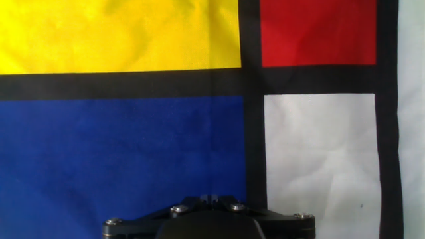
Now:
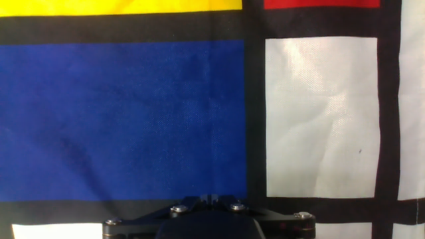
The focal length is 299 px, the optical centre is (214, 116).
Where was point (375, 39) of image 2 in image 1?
[373, 95]
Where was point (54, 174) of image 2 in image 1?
[57, 224]
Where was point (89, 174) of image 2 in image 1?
[91, 225]
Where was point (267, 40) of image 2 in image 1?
[265, 96]
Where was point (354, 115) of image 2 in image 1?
[354, 170]
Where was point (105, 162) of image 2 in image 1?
[108, 214]
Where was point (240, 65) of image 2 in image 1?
[239, 119]
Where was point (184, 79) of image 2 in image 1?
[186, 133]
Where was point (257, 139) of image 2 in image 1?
[258, 192]
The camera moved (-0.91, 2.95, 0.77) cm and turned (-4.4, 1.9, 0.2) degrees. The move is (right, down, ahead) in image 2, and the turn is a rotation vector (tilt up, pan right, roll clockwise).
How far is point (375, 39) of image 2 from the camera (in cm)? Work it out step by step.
Same point in image 1: (373, 95)
Lens distortion: small
Corrected for the turn = (373, 95) rotated by (4.4, -1.9, -0.2) degrees = (362, 72)
Disparity in y = 72 - 39 = 33 px
Pixels from centre = 72 - 116 = -44 px
Depth = (focal length * move down - pixels from centre * move ahead) / disparity = (299 * 2.95 - (-44) * 0.77) / 33 = (882.05 - (-33.88)) / 33 = 915.93 / 33 = 27.8 cm
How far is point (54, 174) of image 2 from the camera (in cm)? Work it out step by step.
Same point in image 1: (57, 224)
Lens distortion: small
Corrected for the turn = (57, 224) rotated by (4.4, -1.9, -0.2) degrees = (49, 201)
Disparity in y = 201 - 174 = 27 px
Pixels from centre = 201 - 116 = 85 px
Depth = (focal length * move down - pixels from centre * move ahead) / disparity = (299 * 2.95 - 85 * 0.77) / 27 = (882.05 - 65.45) / 27 = 816.6 / 27 = 30.2 cm
